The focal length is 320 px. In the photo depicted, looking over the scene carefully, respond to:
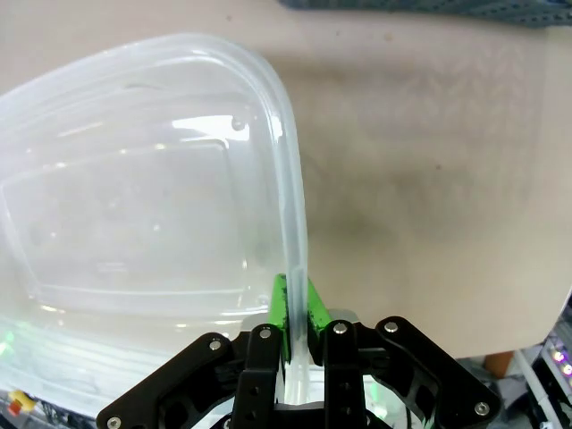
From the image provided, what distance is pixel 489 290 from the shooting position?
0.233 metres

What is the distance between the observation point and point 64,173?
0.204 m

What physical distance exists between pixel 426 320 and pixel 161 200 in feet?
0.746

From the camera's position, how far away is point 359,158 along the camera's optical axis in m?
0.200

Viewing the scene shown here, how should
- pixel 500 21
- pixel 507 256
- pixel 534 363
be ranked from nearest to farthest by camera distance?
1. pixel 500 21
2. pixel 507 256
3. pixel 534 363

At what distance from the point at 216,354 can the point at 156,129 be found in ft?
0.504

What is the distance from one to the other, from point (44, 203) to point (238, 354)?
0.726ft

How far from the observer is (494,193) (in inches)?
7.95

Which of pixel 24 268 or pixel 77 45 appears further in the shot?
pixel 24 268

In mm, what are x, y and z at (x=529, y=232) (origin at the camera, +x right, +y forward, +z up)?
(197, 211, -10)

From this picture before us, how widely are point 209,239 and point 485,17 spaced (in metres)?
0.242

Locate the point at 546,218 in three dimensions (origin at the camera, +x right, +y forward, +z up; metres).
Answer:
(0.213, 0.205, 0.002)

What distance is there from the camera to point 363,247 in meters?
0.224

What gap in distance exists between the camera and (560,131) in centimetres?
17.7

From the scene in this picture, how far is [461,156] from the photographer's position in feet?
0.636

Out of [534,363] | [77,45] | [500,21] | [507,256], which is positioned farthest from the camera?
[534,363]

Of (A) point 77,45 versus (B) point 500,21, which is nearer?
(B) point 500,21

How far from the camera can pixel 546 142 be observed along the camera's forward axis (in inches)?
7.18

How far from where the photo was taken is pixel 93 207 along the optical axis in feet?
0.698

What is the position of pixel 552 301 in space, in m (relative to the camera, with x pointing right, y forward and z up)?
(0.264, 0.236, -0.080)

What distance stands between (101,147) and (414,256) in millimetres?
238

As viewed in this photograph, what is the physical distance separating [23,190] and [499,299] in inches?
16.58

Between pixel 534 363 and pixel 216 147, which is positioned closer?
pixel 216 147
